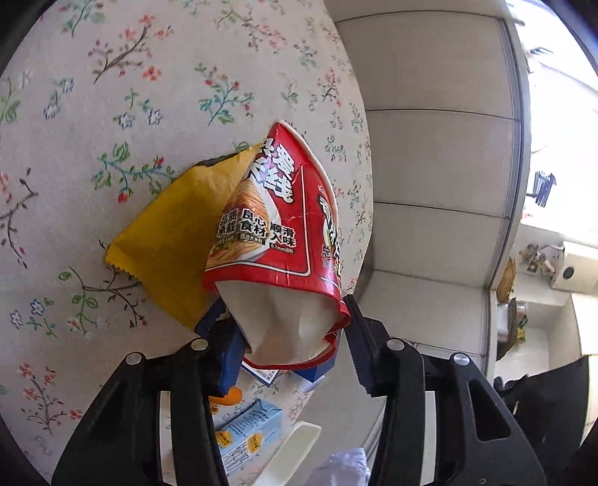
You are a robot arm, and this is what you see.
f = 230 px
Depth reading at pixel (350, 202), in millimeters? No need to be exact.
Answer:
That's 322 mm.
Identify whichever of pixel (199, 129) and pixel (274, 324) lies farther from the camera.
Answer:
Pixel (199, 129) is further.
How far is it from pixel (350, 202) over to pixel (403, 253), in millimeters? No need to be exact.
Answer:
Close to 858 mm.
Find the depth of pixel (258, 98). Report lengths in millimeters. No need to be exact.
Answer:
About 159 mm from the camera.
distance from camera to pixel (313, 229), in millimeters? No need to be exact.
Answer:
About 95 mm from the camera.
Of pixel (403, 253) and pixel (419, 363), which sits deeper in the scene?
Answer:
Pixel (403, 253), by depth.
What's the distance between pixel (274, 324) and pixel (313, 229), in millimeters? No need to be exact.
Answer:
Estimated: 42 mm.
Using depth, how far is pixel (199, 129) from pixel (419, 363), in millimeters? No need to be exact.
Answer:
Roughly 170 mm.
